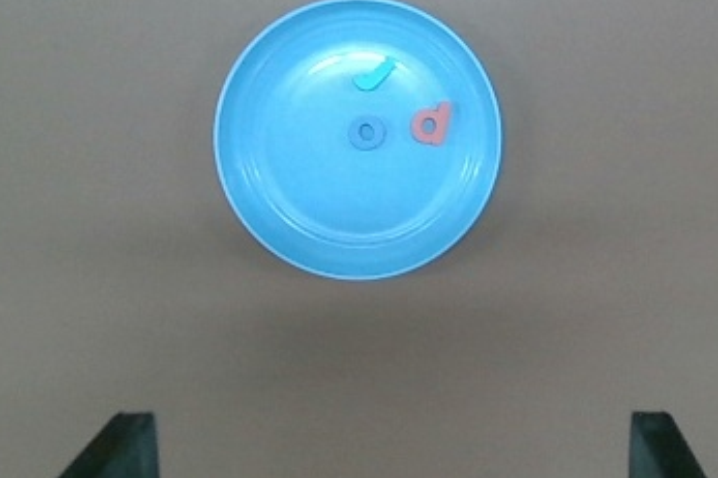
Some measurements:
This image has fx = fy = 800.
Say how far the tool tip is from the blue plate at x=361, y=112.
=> Approximately 16.3 in.
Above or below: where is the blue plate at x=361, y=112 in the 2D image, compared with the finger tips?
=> Above.
